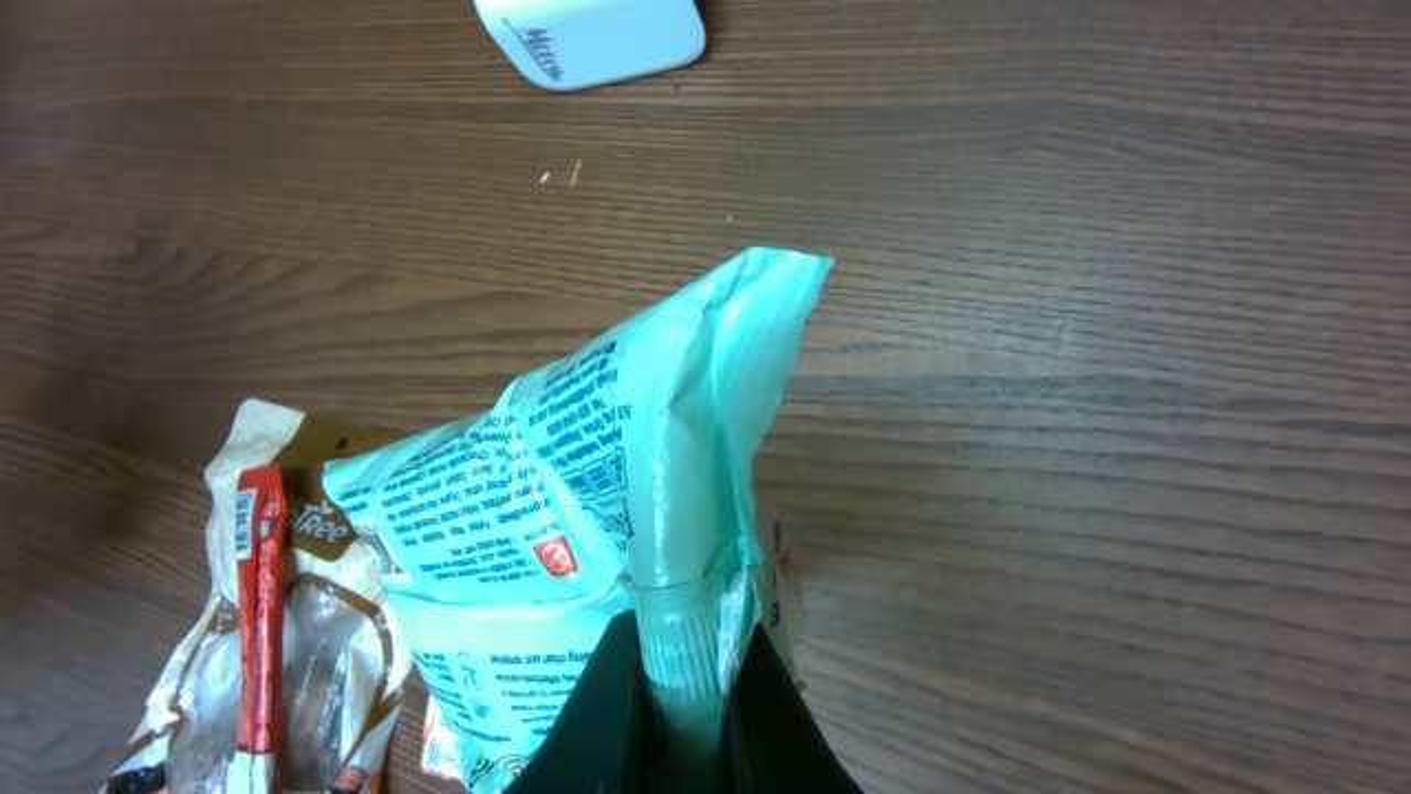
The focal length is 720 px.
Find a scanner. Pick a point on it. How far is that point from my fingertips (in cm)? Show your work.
Where the fingertips would meet: at (697, 656), depth ≈ 9.5 cm
Scanner: at (591, 38), depth ≈ 29.9 cm
Ahead = object depth - fingertip depth = 29.9 - 9.5 = 20.4 cm
Right of the fingertips ≈ -4.5 cm
Down from the fingertips ≈ -18.4 cm
Total distance = √(ahead² + right² + down²) = √(20.4² + (-4.5)² + (-18.4)²) = 27.8 cm
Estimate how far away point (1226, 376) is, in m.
0.243
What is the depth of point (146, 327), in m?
0.416
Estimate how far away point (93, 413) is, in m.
0.423
